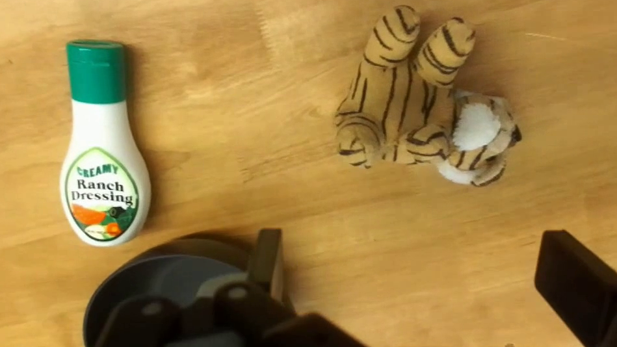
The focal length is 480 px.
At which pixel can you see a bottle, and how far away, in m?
[101,144], 0.342 m

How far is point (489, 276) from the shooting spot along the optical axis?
1.354 feet

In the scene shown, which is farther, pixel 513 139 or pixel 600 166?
pixel 600 166

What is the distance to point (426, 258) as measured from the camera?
409mm

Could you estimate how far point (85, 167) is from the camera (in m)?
0.345

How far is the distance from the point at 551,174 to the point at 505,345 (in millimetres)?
174

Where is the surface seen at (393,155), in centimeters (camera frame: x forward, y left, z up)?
(31.5, -5.6, 1.2)

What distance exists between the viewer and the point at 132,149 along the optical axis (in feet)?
1.180

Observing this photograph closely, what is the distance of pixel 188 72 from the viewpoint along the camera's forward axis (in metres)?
0.359

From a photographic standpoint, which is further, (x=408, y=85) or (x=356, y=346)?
(x=408, y=85)

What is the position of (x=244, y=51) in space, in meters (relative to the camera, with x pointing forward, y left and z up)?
(0.351, 0.046, 0.088)

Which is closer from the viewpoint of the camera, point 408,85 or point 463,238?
point 408,85

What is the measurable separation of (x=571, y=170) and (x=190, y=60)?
1.003ft

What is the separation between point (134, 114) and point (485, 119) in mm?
256

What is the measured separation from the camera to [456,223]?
395mm

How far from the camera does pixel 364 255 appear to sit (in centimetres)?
41.0

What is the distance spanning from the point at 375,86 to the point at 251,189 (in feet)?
0.462

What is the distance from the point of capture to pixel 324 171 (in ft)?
1.256
